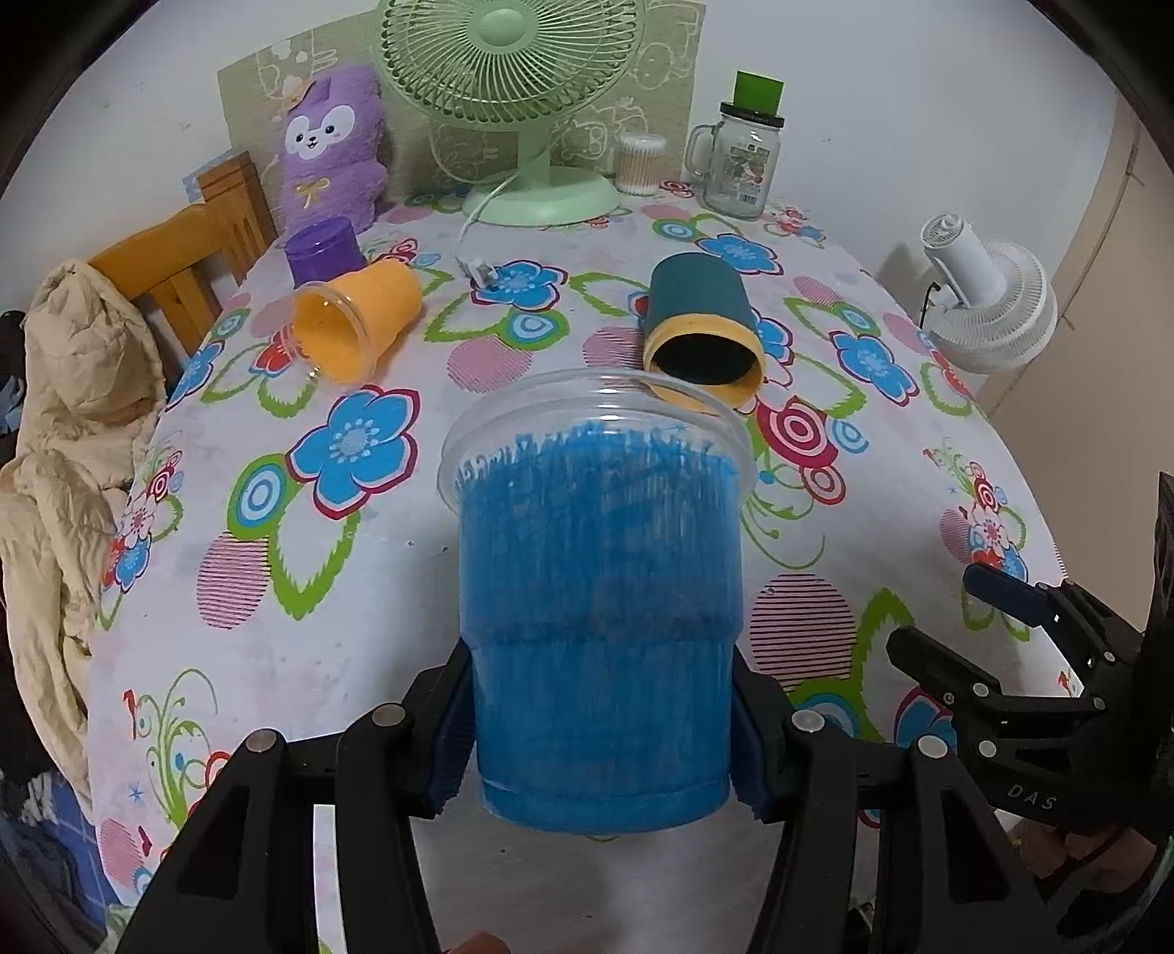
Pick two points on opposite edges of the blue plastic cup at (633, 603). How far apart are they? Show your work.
True span ≈ 6.0 cm
Edge pixels: (459, 590), (742, 612)
Span in the image = sqrt((742 - 459)^2 + (612 - 590)^2) = 284 px
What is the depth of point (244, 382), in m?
0.257
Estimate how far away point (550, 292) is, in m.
0.307
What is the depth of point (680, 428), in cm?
9.0
